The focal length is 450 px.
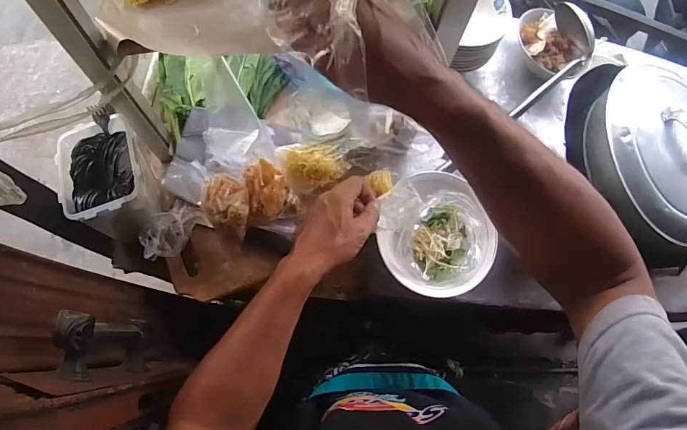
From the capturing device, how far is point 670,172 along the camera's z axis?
1.938 ft

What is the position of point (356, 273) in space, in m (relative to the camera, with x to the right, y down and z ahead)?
(0.019, 0.083, 0.630)

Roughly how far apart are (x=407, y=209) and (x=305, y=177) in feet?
0.522

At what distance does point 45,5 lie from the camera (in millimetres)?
289

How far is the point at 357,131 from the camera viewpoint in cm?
65.1

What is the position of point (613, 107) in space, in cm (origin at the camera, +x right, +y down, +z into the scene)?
(45.9, -17.1, 63.2)

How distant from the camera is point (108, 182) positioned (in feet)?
1.590

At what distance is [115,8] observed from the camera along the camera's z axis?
40.6 cm

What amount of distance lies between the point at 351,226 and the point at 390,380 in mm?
265

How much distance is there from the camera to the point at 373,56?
0.930ft

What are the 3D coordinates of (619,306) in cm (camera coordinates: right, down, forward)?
(20.3, 6.7, 27.4)

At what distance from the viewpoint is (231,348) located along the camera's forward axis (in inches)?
17.19

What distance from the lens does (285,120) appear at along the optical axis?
2.157ft

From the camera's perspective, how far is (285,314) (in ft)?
1.518
